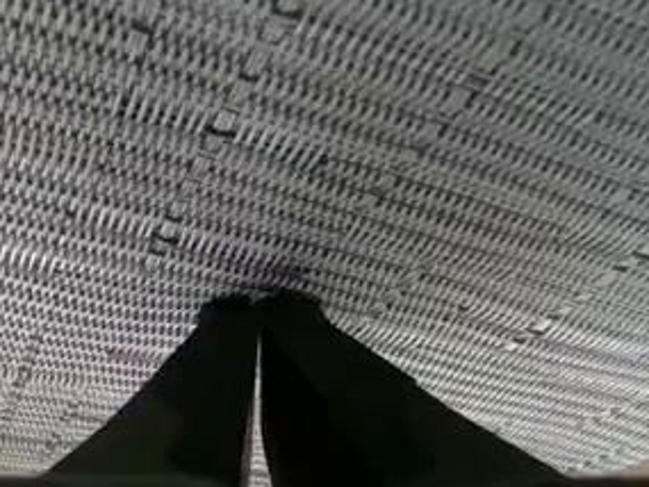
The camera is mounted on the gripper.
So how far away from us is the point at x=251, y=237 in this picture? Measured from the camera, the point at x=251, y=237 is 9.8 cm away.
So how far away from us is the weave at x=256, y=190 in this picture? Measured from the camera, the weave at x=256, y=190 is 9.1 cm away.
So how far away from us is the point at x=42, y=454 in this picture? Measured from the camera, the point at x=42, y=454 is 13.5 cm away.
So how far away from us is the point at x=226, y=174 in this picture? Measured from the camera, the point at x=226, y=174 is 8.9 cm away.
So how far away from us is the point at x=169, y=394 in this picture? Measured from the camera, the point at x=169, y=394 is 7.0 cm away.
